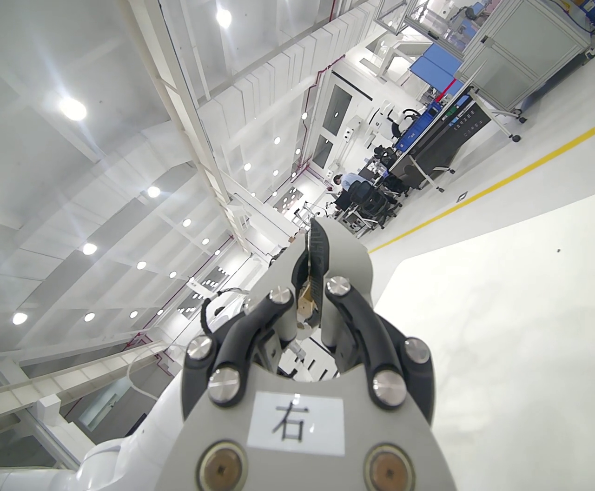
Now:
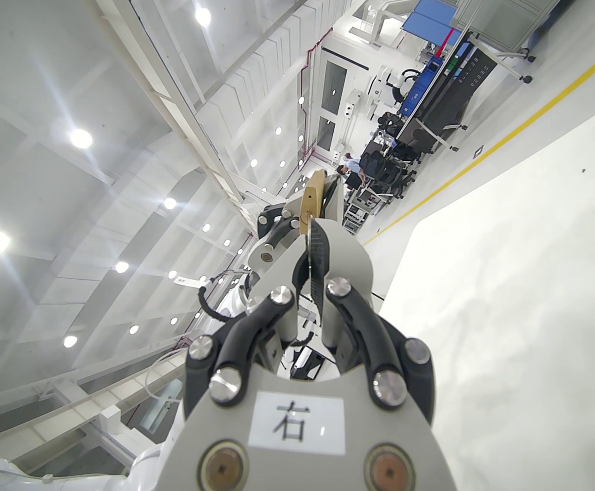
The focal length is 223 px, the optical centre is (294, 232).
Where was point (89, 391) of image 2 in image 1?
[30, 375]
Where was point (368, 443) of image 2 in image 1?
on the gripper
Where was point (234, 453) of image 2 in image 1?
on the gripper
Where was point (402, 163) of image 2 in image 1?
[390, 193]
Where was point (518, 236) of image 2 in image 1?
[498, 298]
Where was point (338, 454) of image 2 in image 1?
on the gripper
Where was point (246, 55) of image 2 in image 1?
[258, 62]
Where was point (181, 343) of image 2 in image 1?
[137, 340]
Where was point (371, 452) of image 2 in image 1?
on the gripper
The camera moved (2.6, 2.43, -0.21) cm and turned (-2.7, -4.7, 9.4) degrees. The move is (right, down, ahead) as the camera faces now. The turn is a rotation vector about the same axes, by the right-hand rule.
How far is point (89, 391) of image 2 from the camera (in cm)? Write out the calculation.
Match in image 1: (30, 375)
Lens distortion: too large to triangulate
Estimated depth ≈ 403.6 cm
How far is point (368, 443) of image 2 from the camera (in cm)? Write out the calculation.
Match in image 1: it moves with the camera, so can't triangulate
Estimated depth ≈ 5.5 cm
